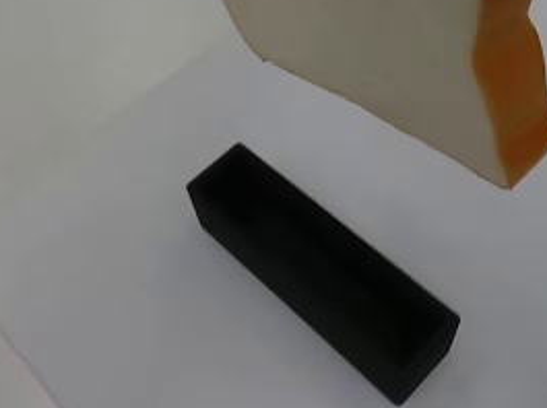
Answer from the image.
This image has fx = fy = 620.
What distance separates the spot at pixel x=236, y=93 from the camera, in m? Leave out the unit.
0.333
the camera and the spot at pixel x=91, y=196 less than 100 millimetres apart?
no
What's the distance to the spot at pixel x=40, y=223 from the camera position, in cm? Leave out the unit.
30.1
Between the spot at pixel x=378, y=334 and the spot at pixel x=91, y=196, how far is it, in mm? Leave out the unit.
160
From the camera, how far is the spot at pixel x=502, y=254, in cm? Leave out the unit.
26.6
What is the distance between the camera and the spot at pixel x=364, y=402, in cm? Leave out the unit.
23.8
